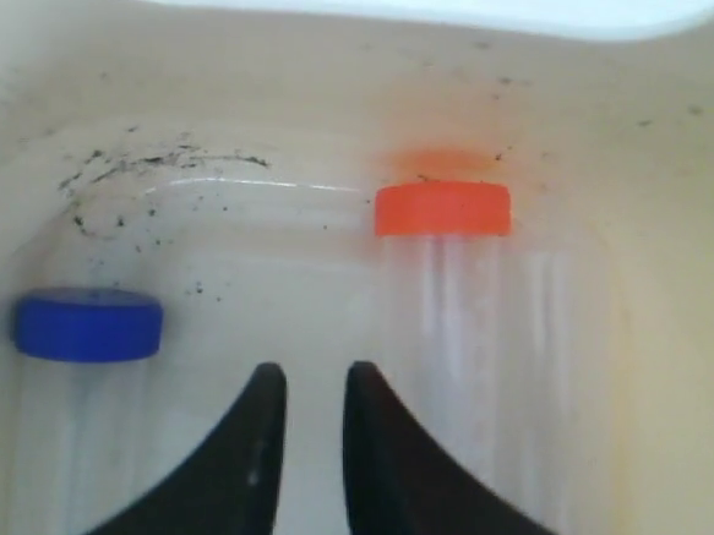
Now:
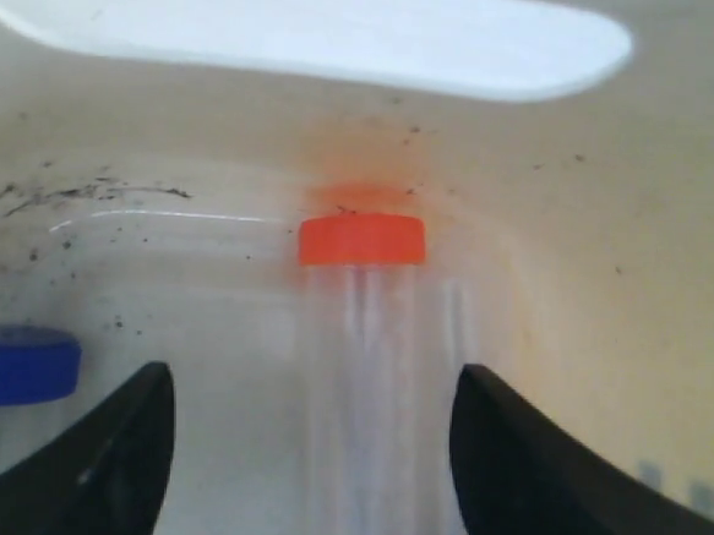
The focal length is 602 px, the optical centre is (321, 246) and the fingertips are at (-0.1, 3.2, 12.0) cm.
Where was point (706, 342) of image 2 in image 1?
out of view
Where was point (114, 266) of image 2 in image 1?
[196, 233]
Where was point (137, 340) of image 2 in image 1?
[217, 307]
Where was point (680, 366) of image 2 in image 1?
out of view
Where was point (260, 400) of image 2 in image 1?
[336, 372]
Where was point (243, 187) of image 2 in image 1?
[323, 155]
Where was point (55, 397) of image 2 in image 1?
[139, 357]
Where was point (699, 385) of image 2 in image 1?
out of view
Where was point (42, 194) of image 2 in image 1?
[127, 160]
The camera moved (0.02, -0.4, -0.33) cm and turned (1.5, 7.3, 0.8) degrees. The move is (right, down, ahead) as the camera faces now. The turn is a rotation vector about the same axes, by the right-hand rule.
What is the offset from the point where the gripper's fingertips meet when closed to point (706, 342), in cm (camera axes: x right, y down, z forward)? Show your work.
Same point in image 1: out of view, so can't triangulate
Estimated depth: about 10.8 cm
Right of the camera = (x - centre x) * depth / focal length = (706 - 321) * 10.8 / 602 = 6.9 cm
Down from the camera = (y - centre y) * depth / focal length = (342 - 246) * 10.8 / 602 = 1.7 cm
From the fingertips = (right, down, depth) - fingertips = (6.9, 1.7, 10.8) - (-0.1, 3.2, 12.0) = (7.0, -1.5, -1.2) cm
If I closed now, would that point be between the fingertips? no
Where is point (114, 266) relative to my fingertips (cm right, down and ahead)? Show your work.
Same point in image 1: (196, 233)
Lens distortion: small
With the camera's turn undone = (196, 233) rotated by (-1.5, -7.3, -0.8) degrees = (113, 251)
Disparity in y = 251 - 266 = -15 px
Pixels from centre = 251 - 246 = 5 px
Depth = (focal length * move down - pixels from centre * move ahead) / disparity = (602 * (-0.4) - 5 * (-0.33)) / (-15) = (-240.8 - (-1.65)) / (-15) = -239.15 / (-15) = 15.9 cm
Right of the camera = (x - centre x) * depth / focal length = (114 - 321) * 15.9 / 602 = -5.5 cm
Down from the camera = (y - centre y) * depth / focal length = (266 - 246) * 15.9 / 602 = 0.5 cm
From the fingertips = (right, down, depth) - fingertips = (-5.5, 0.5, 15.9) - (-0.1, 3.2, 12.0) = (-5.4, -2.7, 3.9) cm
If I closed now, would that point be between the fingertips? no
